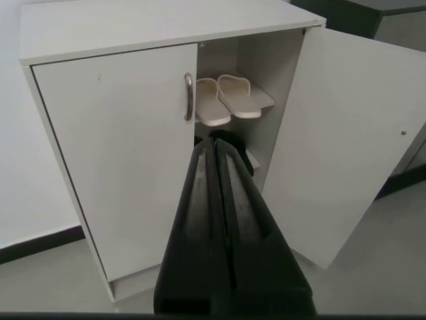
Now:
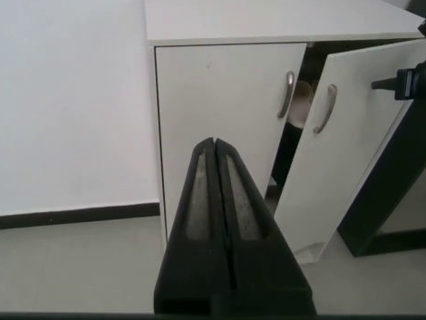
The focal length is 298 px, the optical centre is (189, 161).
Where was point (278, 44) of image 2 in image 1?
[168, 47]
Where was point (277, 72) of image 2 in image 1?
[174, 76]
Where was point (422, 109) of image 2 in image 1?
hidden
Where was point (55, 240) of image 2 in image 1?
out of view
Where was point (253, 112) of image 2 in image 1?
[158, 119]
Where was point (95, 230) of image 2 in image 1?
[24, 267]
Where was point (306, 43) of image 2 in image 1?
[197, 44]
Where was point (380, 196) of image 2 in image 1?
hidden
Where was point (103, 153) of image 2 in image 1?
[16, 183]
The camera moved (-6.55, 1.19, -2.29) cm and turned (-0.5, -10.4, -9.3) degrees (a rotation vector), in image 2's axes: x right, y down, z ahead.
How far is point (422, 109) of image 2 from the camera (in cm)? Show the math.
Match in image 1: hidden, so can't triangulate
Depth ≈ 75.3 cm
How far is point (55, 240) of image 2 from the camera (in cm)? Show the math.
Match in image 1: out of view, so can't triangulate
Depth ≈ 109.0 cm
